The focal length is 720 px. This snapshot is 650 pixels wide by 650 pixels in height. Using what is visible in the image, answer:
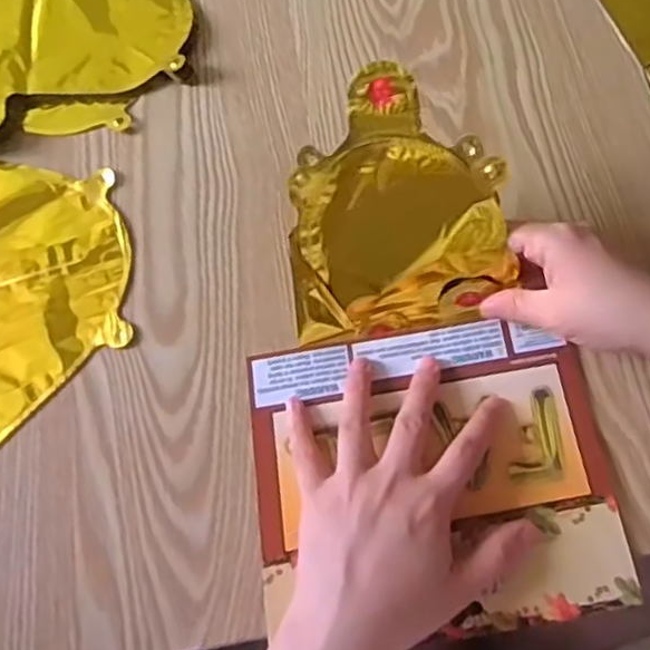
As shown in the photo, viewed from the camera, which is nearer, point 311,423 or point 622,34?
point 311,423

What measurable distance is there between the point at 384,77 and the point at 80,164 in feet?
0.745

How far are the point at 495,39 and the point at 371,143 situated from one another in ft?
0.583

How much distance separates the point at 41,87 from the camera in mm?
506

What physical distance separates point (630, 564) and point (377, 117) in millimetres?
277

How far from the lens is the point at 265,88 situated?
50.0cm

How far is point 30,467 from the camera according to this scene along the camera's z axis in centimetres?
44.6

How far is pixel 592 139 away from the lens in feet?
1.543

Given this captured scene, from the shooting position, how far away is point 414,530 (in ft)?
1.247

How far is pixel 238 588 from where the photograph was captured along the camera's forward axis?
418 mm

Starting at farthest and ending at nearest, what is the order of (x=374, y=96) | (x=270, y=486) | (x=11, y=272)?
1. (x=11, y=272)
2. (x=270, y=486)
3. (x=374, y=96)

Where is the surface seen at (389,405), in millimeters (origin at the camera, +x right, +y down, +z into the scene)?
(39, 43, 430)

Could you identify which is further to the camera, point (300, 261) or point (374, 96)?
point (300, 261)

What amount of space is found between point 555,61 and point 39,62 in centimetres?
36.9

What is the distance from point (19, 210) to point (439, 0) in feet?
1.077

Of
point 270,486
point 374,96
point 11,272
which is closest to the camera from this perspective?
point 374,96

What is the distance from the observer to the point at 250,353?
451mm

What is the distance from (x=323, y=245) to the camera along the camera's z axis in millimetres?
428

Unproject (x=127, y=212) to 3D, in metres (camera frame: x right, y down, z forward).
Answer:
(-0.127, -0.076, 0.482)

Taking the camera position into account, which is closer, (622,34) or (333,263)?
(333,263)

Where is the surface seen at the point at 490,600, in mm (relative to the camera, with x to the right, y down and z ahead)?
(89, 142, 404)

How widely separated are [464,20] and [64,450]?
0.390 metres

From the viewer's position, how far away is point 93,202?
1.590ft
